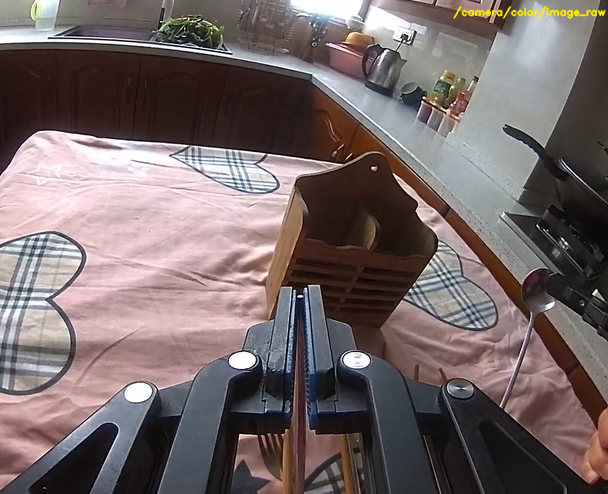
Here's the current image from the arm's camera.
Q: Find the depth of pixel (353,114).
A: From the lens, pixel (353,114) is about 1.032 metres away.
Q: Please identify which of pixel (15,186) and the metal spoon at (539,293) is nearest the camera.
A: Of the two, pixel (15,186) and the metal spoon at (539,293), the one nearest the camera is the metal spoon at (539,293).
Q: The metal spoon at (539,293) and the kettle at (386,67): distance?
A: Taking depth into account, the metal spoon at (539,293) and the kettle at (386,67) are 1.481 metres apart.
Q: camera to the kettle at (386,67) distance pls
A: The kettle at (386,67) appears at a camera distance of 1.399 metres.
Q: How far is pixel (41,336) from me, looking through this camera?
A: The estimated depth of pixel (41,336) from the camera is 0.234 metres.
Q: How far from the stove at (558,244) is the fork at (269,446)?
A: The distance of the fork at (269,446) from the stove at (558,244) is about 0.781 metres.
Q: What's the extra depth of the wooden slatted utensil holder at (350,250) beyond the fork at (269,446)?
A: The wooden slatted utensil holder at (350,250) is more remote from the camera than the fork at (269,446) by 0.058 metres.
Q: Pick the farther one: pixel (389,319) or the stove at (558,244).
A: Of pixel (389,319) and the stove at (558,244), the camera is farther from the stove at (558,244).
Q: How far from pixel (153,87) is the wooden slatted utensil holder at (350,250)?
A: Pixel (153,87) lies at a distance from the wooden slatted utensil holder at (350,250) of about 1.211 metres.
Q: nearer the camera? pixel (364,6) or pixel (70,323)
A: Of the two, pixel (364,6) and pixel (70,323), the one nearest the camera is pixel (70,323).
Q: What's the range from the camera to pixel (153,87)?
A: By my estimate, pixel (153,87) is 1.127 metres from the camera.
